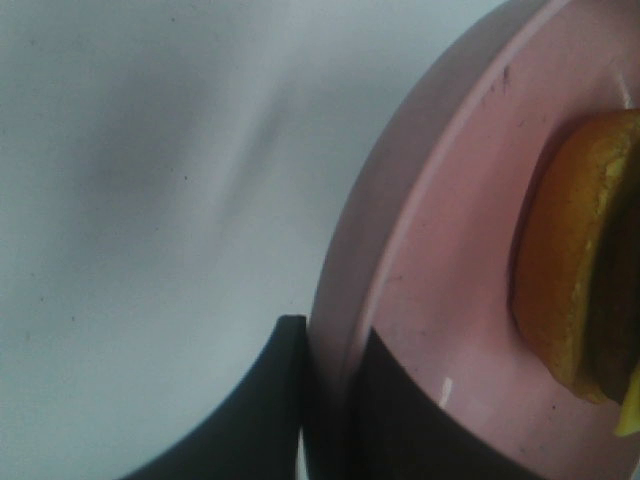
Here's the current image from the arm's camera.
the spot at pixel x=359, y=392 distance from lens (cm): 8.5
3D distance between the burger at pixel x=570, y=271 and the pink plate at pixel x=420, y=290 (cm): 4.4
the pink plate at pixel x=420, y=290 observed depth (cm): 13.1
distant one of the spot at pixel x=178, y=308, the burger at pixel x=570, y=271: spot at pixel x=178, y=308
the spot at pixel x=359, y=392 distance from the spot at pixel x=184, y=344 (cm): 17.4
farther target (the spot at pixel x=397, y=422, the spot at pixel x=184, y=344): spot at pixel x=184, y=344
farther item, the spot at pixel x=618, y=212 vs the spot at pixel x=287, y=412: spot at pixel x=618, y=212
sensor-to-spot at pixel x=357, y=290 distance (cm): 8.5
